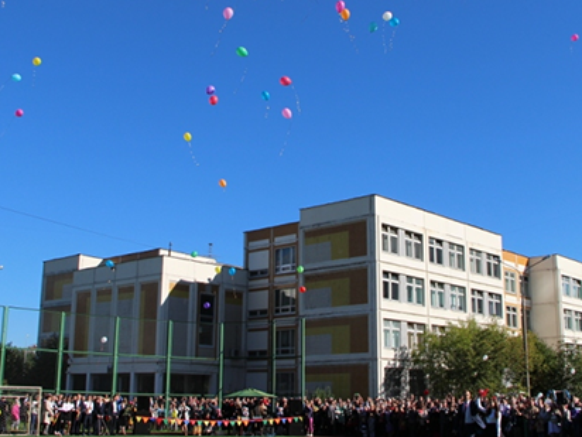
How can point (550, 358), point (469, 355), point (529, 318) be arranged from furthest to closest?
1. point (529, 318)
2. point (550, 358)
3. point (469, 355)

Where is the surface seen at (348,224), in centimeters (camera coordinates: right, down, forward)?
(367, 37, 5250)

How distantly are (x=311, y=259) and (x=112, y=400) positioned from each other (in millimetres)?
21853

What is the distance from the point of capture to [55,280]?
71653mm

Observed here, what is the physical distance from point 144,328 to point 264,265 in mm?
10447

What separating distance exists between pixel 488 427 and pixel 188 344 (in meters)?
39.1

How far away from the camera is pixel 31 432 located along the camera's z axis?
106 feet

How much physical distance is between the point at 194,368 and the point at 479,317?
68.3 feet

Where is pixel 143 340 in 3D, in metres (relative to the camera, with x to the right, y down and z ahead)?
(-9.28, 7.64, 51.71)

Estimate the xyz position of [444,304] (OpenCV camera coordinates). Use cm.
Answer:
(1043, 586, 5600)

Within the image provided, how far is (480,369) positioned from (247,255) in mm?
19135

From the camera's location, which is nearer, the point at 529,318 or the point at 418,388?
the point at 418,388

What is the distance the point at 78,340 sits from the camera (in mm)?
52092

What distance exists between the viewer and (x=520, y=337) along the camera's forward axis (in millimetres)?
54548

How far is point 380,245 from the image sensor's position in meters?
51.1

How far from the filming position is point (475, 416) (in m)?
16.3

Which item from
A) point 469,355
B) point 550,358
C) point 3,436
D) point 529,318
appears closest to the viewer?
point 3,436

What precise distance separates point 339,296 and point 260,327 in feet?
26.4

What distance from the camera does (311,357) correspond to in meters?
52.4

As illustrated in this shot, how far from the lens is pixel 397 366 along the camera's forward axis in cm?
5098

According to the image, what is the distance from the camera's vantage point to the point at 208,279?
190 feet

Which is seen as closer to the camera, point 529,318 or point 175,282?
point 175,282

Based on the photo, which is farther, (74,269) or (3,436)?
(74,269)
